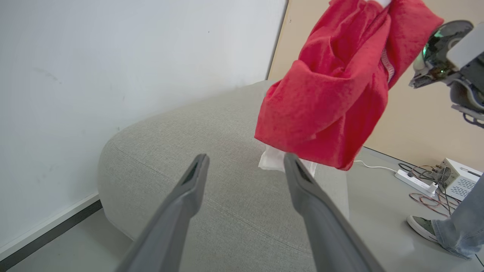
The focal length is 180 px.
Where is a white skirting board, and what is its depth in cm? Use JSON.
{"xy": [47, 225], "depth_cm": 45.2}
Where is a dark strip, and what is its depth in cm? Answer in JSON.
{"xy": [73, 221], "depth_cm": 52.1}
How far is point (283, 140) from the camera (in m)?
0.23
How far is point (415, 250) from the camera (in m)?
0.70
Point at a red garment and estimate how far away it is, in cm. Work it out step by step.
Location: (323, 106)
Opposite edges: (303, 46), (387, 100)
Apparent size = √((387 - 303)² + (100 - 46)²) = 100 px
Real size ≈ 10.6 cm
Distance = focal length · real size / apparent size = 180 · 10.6 / 100 = 19.1 cm
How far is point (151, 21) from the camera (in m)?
0.51
